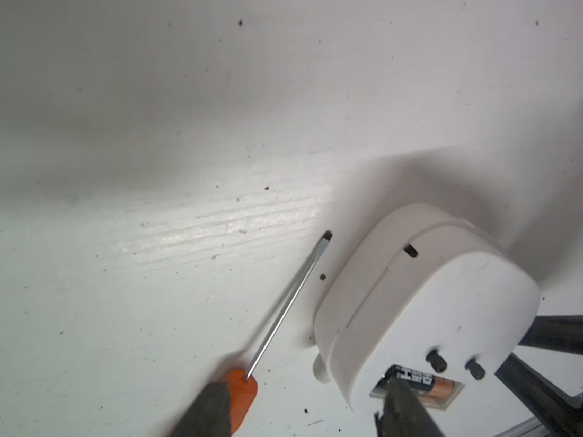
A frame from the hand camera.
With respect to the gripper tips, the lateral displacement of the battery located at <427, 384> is 0.054 m right.
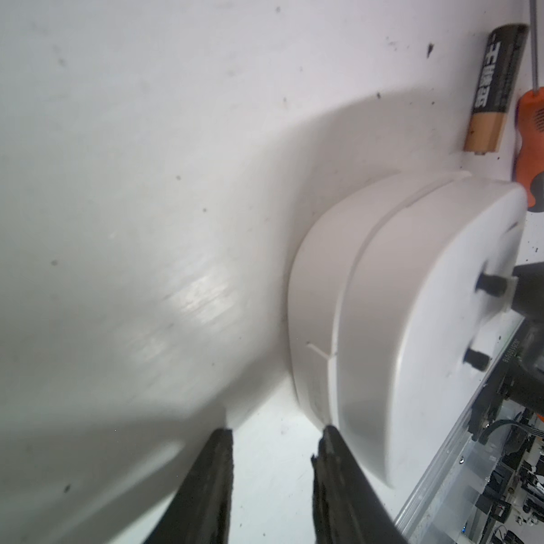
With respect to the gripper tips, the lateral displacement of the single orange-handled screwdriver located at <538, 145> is 0.164 m right.
